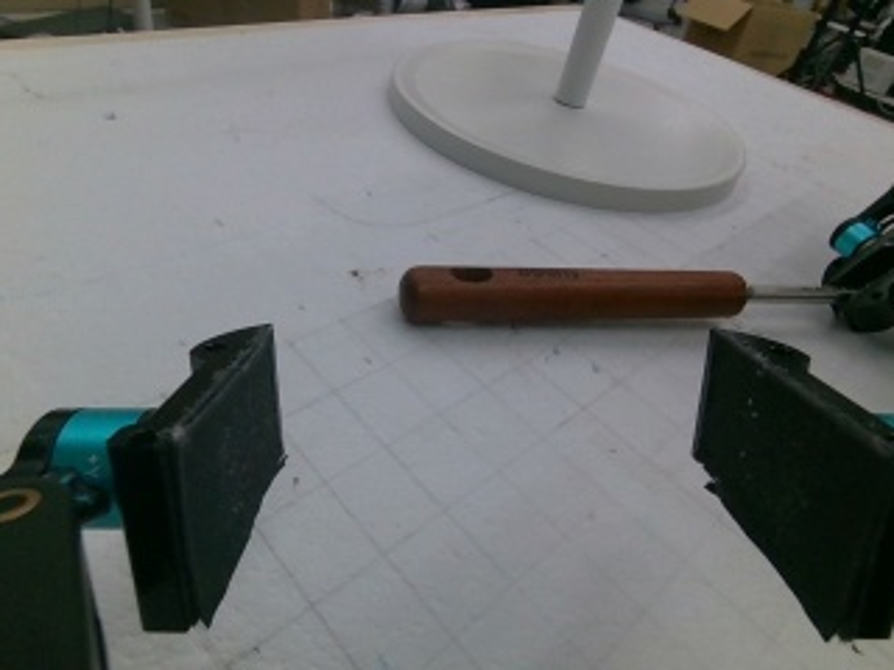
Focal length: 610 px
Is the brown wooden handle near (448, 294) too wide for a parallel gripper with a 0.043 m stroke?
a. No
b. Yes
a
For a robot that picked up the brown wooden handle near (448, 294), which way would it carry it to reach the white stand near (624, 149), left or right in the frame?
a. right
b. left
a
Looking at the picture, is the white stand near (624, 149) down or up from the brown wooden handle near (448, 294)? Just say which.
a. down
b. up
b
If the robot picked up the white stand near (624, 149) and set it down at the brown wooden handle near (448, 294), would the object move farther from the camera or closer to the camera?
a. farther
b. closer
b
